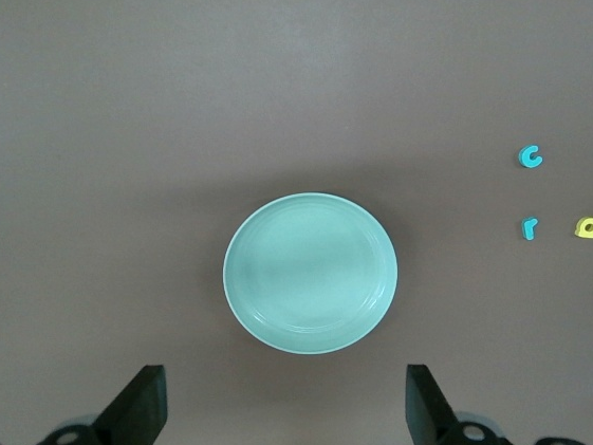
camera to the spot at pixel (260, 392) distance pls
about 20.9 in
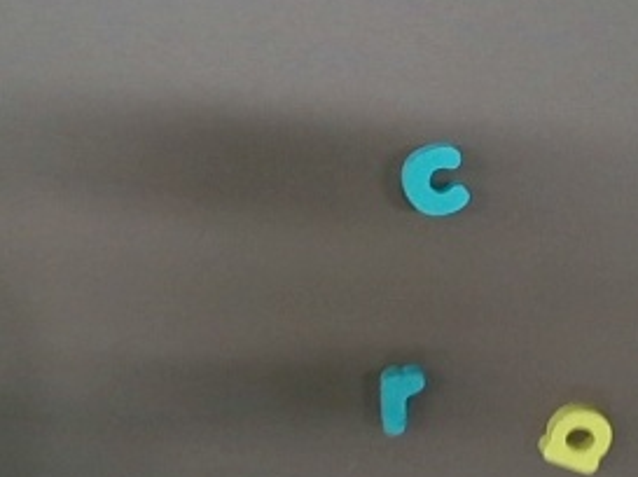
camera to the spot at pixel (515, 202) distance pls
about 13.0 in
